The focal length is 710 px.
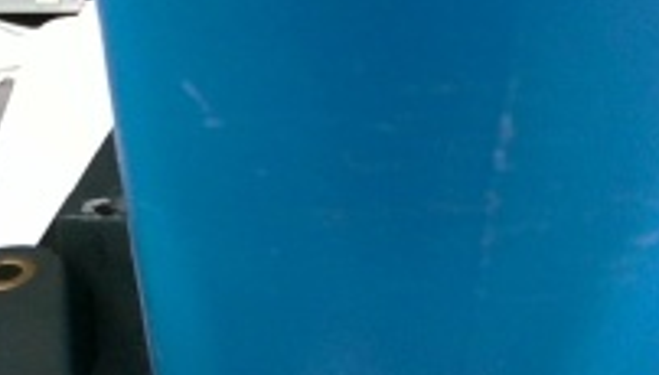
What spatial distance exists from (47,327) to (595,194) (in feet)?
0.162

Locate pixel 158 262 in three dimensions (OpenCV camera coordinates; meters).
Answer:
(-0.015, 0.006, 0.060)

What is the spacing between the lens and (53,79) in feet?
1.394

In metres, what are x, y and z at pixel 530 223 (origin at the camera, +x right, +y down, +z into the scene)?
(0.014, 0.002, 0.051)

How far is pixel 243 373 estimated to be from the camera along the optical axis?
6.2cm

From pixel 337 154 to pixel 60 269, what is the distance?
42 mm

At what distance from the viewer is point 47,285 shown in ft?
0.239

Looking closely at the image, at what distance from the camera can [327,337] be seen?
57mm

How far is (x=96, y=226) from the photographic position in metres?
0.080

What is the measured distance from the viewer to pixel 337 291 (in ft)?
0.179

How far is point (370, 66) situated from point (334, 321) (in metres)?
0.022

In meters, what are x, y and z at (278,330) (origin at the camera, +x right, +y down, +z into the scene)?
(-0.004, 0.011, 0.058)

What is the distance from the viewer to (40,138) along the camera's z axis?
1.221 ft

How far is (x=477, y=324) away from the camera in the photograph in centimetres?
5.6

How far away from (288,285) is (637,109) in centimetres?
2.7

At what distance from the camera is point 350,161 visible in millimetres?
48
